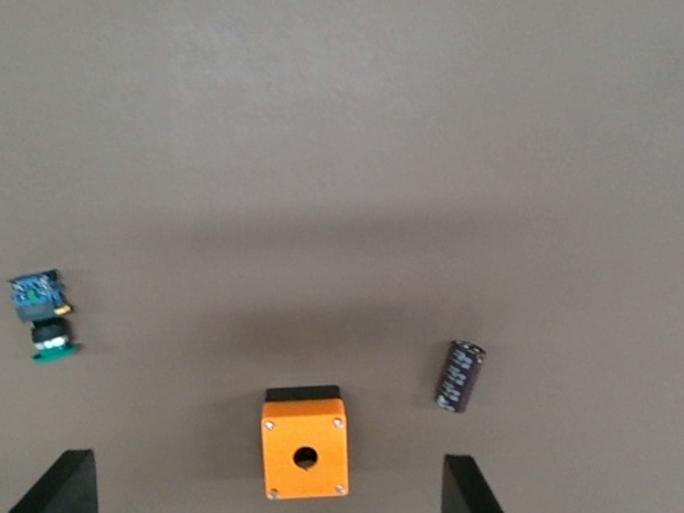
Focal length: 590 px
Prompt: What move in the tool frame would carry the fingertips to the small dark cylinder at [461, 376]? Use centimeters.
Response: 14.9 centimeters to the right / 9.4 centimeters down / 36.4 centimeters forward

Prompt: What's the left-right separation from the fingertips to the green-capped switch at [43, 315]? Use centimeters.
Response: 22.1 centimeters to the left

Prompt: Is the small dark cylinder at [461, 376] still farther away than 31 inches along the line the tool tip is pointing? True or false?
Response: false

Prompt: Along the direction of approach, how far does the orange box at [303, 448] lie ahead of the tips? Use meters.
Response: 0.341 meters

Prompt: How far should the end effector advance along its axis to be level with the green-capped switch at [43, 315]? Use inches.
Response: 13.7 inches

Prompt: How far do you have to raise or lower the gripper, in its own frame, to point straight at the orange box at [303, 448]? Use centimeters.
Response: 15.2 centimeters down

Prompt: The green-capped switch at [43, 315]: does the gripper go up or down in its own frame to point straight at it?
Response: down

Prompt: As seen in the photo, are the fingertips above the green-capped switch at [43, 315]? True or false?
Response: false

